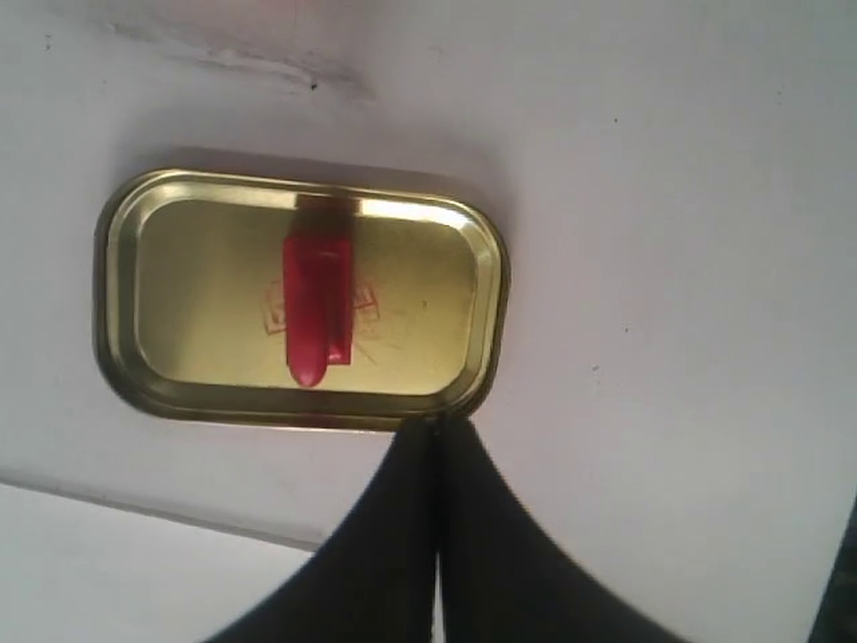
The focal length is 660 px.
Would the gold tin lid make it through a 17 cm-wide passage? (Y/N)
Y
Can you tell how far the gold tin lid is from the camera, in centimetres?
22.5 cm
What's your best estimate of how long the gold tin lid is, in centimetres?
13.6 cm
